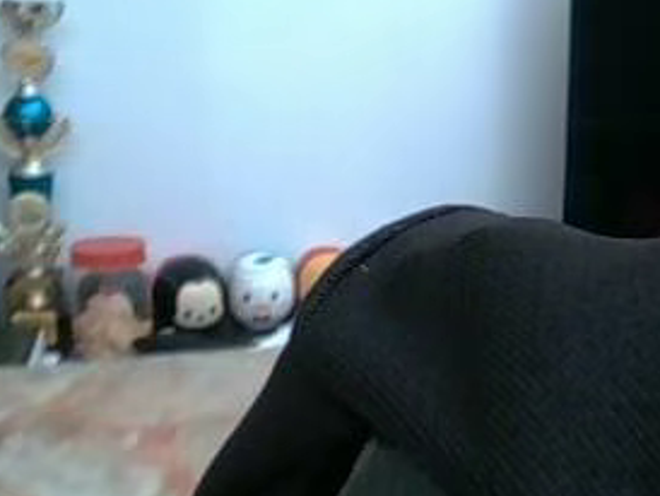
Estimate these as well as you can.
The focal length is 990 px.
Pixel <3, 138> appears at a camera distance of 1.42 m.
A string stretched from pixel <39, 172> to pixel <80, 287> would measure 0.20 m.
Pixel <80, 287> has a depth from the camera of 1.33 m.
